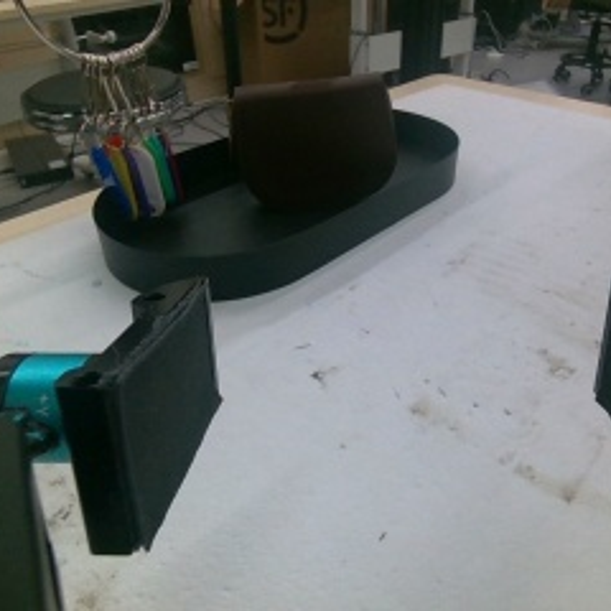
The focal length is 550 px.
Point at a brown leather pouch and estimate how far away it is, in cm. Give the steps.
Position in the image: (311, 126)
Opposite edges: (235, 151), (393, 137)
Span in pixels = sqrt((393 - 235)^2 + (151 - 137)^2) = 159 px
Actual span ≈ 10.6 cm
Depth = focal length * actual span / span in pixels = 550 * 10.6 / 159 = 36.7 cm
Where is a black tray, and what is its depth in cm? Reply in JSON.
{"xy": [182, 243], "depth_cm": 36.2}
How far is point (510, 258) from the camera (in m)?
0.352
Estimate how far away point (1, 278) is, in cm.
32.8
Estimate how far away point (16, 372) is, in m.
0.081
